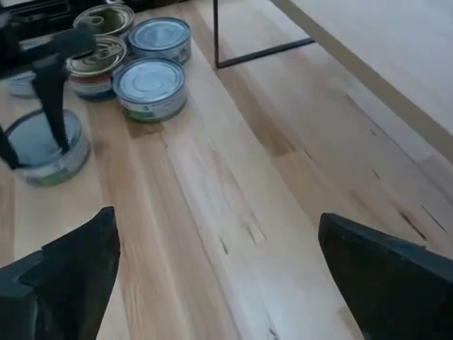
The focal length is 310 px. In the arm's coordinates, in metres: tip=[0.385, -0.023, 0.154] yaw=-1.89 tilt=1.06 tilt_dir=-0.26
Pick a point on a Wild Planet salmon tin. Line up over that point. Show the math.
Wild Planet salmon tin: pixel (159, 37)
Where the gripper would land: (227, 329)
Offset right in the image ≈ -0.071 m
Offset up in the image ≈ 0.354 m
Image right, in the arm's axes = (cos(yaw), sin(yaw)) = (cos(-1.89), sin(-1.89)) = (-0.314, -0.949)
Image up, in the arm's axes = (-sin(yaw), cos(yaw)) = (0.949, -0.314)
Move = offset right * image right + offset up * image up = -0.071 * (-0.314, -0.949) + 0.354 * (0.949, -0.314) = (0.358, -0.044) m
Target = tip + move = (0.385, -0.023) + (0.358, -0.044) = (0.743, -0.067) m
Distance to move = sqrt(0.358^2 + (-0.044)^2) = 0.361 m
Already lined up (within 0.02 m)? 0.361 >= 0.02, so no
